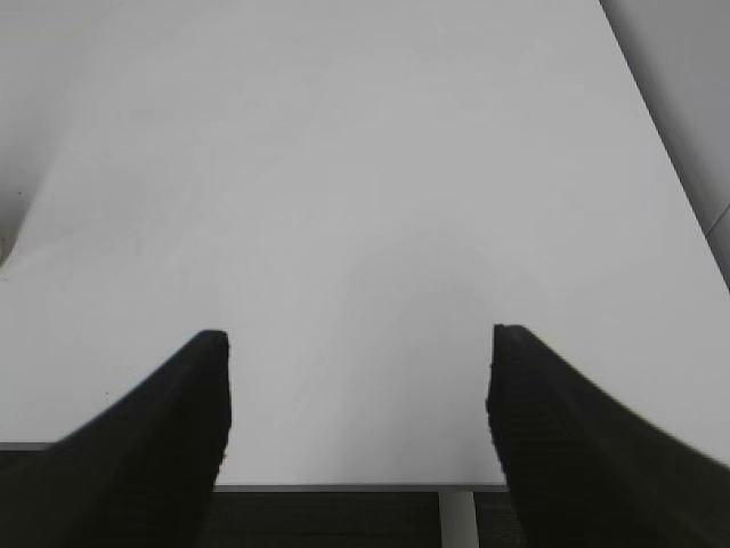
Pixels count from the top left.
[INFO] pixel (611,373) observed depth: 372 millimetres
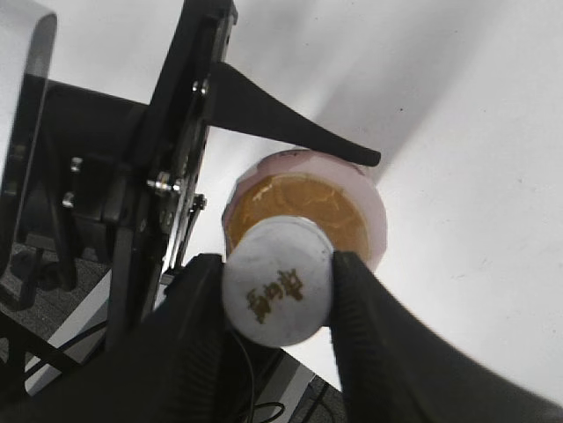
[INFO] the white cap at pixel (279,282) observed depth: 107 millimetres
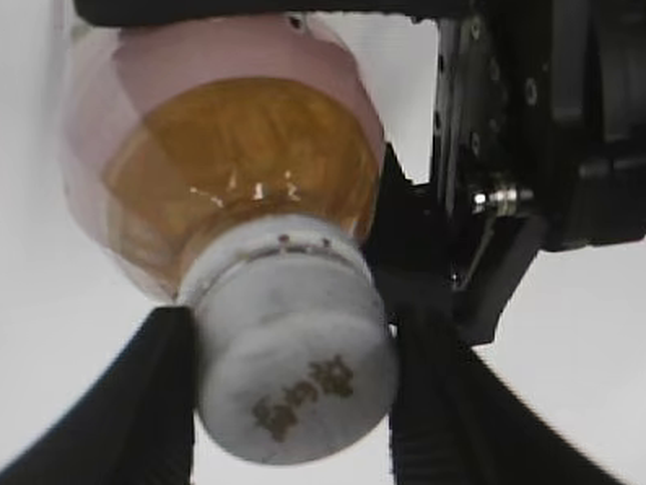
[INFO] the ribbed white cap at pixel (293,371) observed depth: 108 millimetres
